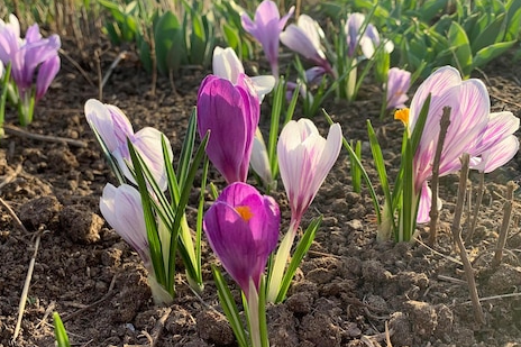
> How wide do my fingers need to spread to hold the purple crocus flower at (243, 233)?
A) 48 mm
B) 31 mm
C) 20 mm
B
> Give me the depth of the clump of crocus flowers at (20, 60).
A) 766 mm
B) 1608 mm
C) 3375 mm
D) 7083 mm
A
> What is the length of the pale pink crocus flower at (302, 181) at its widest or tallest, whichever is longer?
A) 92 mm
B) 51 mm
A
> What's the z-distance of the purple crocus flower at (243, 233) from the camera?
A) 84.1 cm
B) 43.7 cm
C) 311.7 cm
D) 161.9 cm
B
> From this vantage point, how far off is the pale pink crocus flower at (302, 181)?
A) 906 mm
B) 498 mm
B
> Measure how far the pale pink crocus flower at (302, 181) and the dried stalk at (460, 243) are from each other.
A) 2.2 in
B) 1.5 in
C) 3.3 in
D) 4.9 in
C
